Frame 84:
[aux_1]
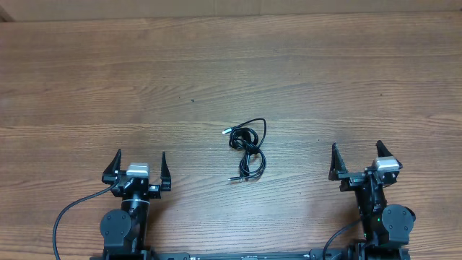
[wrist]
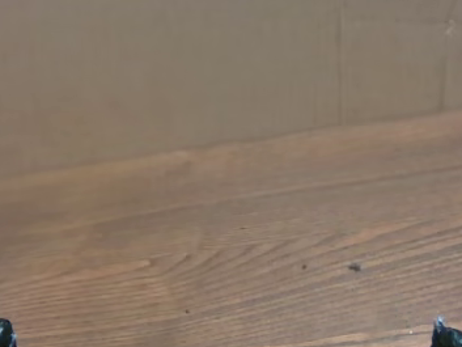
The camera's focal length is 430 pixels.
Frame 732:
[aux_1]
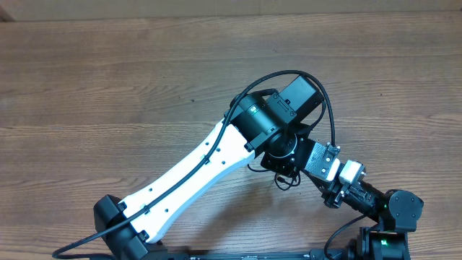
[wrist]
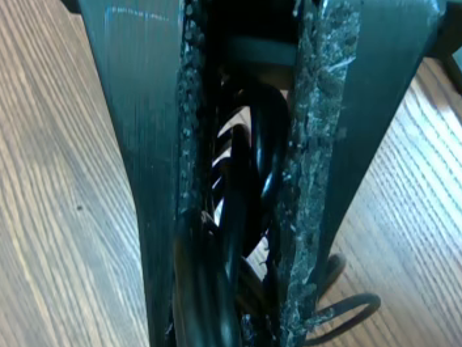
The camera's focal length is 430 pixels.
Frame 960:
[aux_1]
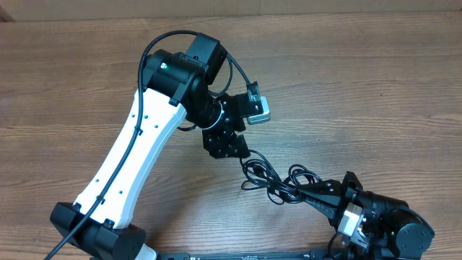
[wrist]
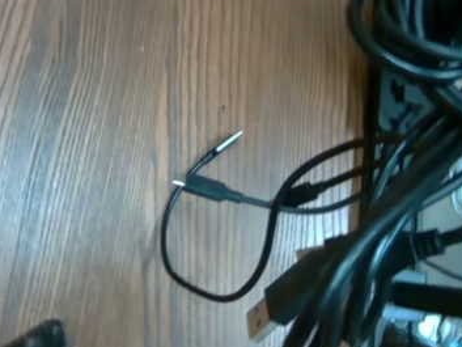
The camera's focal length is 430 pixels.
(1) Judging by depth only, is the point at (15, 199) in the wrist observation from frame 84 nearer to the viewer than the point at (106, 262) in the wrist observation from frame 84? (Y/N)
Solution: N
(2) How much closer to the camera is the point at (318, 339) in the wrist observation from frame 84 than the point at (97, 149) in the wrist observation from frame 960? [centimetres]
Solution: 5.3
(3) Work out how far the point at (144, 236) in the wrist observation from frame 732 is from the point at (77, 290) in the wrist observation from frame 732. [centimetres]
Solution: 29.3
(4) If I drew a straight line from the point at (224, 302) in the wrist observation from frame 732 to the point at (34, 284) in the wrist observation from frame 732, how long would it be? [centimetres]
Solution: 32.5
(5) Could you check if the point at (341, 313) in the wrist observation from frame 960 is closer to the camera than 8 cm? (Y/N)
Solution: N
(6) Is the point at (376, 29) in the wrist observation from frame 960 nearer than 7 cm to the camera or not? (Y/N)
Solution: N
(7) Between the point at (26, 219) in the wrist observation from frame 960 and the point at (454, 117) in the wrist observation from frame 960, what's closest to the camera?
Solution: point at (454, 117) in the wrist observation from frame 960
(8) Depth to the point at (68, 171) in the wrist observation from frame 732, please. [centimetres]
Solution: 35.2
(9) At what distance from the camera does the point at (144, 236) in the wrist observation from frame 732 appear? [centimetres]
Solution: 8.1
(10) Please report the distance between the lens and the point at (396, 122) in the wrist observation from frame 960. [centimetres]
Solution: 41.4
